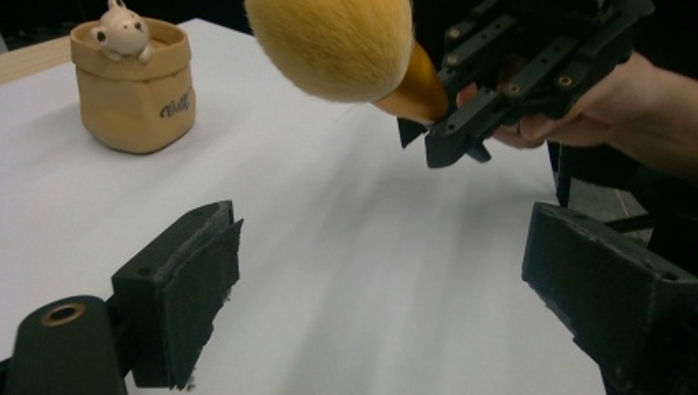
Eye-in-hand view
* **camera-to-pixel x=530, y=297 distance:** 9.7 inches
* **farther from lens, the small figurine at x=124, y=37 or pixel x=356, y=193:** pixel x=356, y=193
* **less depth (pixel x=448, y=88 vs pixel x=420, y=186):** pixel x=448, y=88
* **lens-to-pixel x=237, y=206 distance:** 10.1 inches
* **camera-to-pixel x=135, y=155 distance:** 10.8 inches
